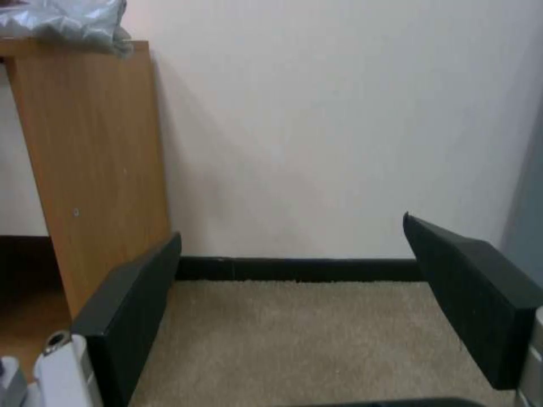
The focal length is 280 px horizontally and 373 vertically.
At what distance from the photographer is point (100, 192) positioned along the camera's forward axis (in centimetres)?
39.7

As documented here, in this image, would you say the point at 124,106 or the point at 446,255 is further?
the point at 124,106

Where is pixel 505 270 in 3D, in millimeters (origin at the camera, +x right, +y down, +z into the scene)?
(70, 15, 81)

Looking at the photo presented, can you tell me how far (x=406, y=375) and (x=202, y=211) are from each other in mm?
520

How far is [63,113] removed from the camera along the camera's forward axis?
1.064ft

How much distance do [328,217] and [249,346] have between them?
292mm

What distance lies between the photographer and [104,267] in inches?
16.14

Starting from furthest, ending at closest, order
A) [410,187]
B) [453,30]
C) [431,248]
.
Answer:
[410,187]
[453,30]
[431,248]

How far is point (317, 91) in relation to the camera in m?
0.591

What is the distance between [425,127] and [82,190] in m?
0.654

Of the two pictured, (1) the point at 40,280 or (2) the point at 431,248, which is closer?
(2) the point at 431,248

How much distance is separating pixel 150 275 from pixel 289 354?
20.73 inches

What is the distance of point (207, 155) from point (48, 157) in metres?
0.349

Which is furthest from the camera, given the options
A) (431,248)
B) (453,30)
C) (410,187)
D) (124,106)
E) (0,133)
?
(410,187)

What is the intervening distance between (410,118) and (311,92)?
223 millimetres

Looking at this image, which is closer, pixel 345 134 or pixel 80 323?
pixel 80 323

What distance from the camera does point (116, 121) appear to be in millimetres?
435

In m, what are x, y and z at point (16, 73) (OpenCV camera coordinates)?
(-0.253, -0.098, 0.269)

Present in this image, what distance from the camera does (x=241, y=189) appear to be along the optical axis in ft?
2.166

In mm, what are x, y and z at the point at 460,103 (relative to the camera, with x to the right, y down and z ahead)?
(410, -167, 593)

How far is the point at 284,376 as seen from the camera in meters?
0.537

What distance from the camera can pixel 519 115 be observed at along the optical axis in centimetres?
59.8

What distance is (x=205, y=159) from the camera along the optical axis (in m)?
0.639
